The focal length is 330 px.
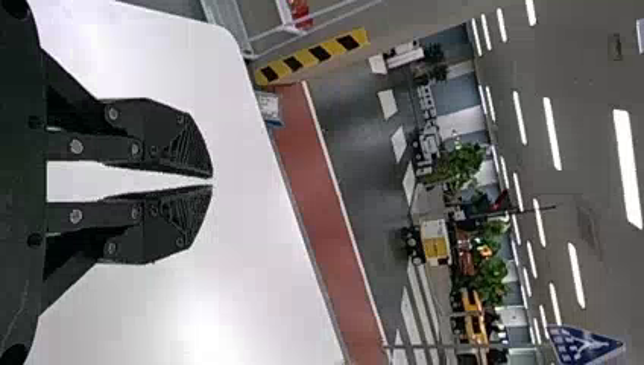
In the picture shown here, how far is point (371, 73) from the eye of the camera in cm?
625.8

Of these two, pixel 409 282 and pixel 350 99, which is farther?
pixel 409 282

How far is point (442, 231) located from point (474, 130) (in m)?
8.876

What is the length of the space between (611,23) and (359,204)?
9.792 ft

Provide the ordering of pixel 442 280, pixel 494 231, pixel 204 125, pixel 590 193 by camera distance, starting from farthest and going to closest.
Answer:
pixel 494 231 > pixel 442 280 > pixel 590 193 > pixel 204 125

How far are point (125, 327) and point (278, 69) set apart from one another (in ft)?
6.681

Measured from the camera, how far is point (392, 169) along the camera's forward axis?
605.4cm

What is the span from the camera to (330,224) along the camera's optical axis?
9.617 ft

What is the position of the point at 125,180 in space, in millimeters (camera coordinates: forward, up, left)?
(356, 1, 214)

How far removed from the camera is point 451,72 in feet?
41.567

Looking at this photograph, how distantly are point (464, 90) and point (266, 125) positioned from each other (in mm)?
12451

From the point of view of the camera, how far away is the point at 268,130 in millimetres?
2277

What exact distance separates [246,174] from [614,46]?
4002 millimetres

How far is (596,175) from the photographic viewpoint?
423.0 centimetres

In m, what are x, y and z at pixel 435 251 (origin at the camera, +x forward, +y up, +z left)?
(5.567, -1.197, -1.915)

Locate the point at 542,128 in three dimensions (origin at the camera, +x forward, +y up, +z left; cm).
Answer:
(614.3, 99.0, -416.0)

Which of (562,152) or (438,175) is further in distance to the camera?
(438,175)

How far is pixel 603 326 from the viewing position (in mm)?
5229

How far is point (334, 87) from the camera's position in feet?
12.948

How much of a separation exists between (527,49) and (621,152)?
11.026 feet

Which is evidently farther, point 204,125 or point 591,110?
point 591,110

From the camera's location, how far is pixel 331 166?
10.769 ft

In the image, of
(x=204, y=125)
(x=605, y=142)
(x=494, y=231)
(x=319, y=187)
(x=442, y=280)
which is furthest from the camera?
(x=494, y=231)
